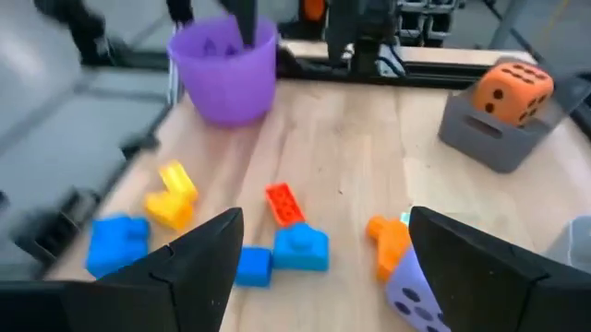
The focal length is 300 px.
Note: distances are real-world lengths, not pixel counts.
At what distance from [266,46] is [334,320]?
378mm

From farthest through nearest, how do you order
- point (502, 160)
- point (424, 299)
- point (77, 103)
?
point (77, 103), point (502, 160), point (424, 299)

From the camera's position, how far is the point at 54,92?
2247 mm

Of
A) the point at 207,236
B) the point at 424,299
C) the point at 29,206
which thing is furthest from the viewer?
the point at 29,206

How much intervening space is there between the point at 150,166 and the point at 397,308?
15.79 inches

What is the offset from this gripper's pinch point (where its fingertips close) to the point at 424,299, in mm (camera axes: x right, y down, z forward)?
(98, 94, 143)

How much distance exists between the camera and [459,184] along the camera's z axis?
422 millimetres

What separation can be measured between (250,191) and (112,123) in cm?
197.6

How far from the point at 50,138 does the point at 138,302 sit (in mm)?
2410

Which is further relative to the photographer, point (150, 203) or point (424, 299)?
point (150, 203)

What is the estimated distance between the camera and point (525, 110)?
46.2 cm

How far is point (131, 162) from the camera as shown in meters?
0.476

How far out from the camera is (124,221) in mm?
358

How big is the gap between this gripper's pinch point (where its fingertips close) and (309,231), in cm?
21.3

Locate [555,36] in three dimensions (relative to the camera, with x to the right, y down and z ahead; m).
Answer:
(2.288, -1.163, 2.612)

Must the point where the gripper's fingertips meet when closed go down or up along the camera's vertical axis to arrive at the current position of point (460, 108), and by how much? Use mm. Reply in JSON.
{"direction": "up", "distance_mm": 104}

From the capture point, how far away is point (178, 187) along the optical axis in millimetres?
406

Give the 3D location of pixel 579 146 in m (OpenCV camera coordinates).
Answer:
(0.450, -0.034, 0.470)

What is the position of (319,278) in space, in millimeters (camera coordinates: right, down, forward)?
(26, 125, 334)

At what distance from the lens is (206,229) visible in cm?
8.4

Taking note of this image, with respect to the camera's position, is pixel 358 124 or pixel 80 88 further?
pixel 80 88

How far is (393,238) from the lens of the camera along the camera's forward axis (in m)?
0.327

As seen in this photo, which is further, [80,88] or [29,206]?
[80,88]

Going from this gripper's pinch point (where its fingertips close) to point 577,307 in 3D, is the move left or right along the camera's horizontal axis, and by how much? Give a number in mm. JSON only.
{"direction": "right", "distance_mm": 35}

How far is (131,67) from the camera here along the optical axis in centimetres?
69.0

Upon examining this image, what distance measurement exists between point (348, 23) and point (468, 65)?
50.9 centimetres

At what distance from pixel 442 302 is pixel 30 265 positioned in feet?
1.468
